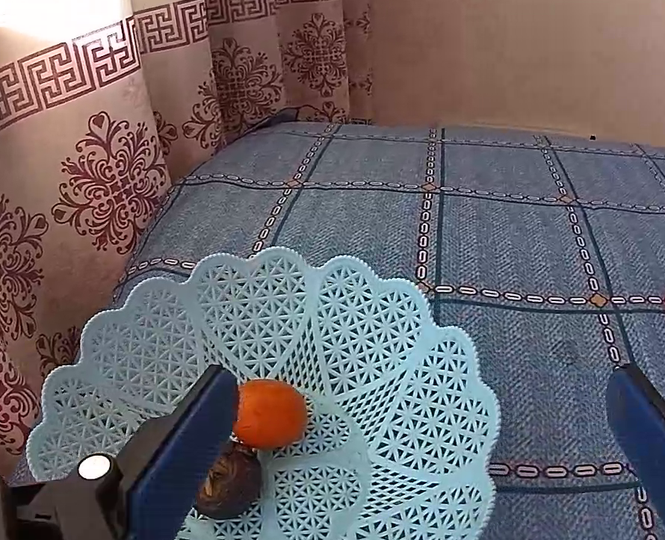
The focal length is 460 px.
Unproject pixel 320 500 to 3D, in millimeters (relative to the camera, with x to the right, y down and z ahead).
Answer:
(-10, 110, 201)

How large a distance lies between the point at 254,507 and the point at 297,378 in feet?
0.27

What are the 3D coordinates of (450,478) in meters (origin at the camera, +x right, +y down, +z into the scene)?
(0.046, 0.088, 0.175)

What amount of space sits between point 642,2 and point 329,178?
94.7cm

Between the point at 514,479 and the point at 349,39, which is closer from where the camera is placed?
the point at 514,479

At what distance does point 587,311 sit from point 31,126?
0.46 meters

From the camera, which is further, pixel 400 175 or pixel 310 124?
pixel 310 124

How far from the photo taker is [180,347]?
0.26 m

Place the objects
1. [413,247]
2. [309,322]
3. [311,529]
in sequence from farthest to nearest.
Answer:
[413,247] → [309,322] → [311,529]

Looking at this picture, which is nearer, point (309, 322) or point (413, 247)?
point (309, 322)

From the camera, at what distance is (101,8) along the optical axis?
301 millimetres

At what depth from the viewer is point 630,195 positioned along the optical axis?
37.6cm

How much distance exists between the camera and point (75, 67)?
1.007 feet

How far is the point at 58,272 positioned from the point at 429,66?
0.96 meters

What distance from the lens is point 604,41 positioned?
0.85 m

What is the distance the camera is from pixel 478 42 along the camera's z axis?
961mm

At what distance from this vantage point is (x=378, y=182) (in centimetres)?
41.0

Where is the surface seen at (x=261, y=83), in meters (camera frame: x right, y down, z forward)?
(-0.104, -0.249, 0.585)

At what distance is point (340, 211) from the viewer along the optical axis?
0.38 meters

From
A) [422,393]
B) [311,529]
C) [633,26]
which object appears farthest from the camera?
[633,26]

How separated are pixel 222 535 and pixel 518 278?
0.820 feet

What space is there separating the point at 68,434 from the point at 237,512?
0.303ft

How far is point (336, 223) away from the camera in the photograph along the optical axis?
0.37m
